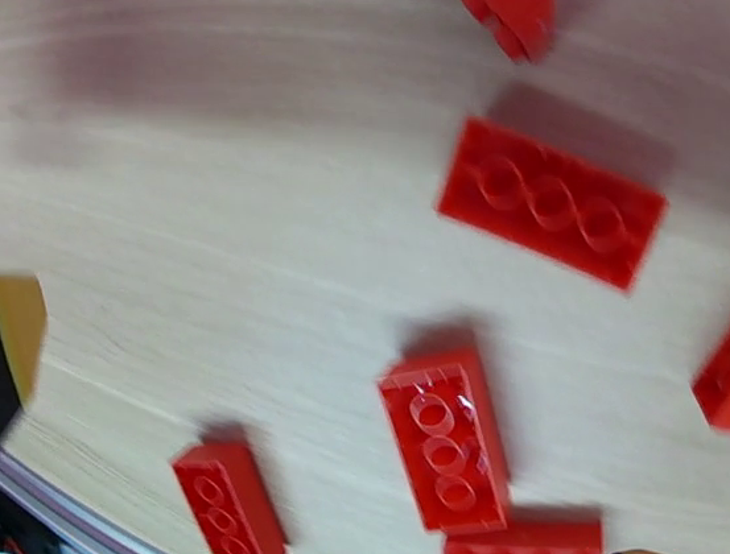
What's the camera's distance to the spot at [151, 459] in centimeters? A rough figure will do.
26 cm
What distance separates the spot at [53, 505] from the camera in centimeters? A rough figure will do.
32 cm
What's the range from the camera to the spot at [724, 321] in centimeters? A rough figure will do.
16 cm
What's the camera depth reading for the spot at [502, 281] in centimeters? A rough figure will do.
18 cm
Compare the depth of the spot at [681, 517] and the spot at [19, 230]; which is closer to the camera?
the spot at [681, 517]
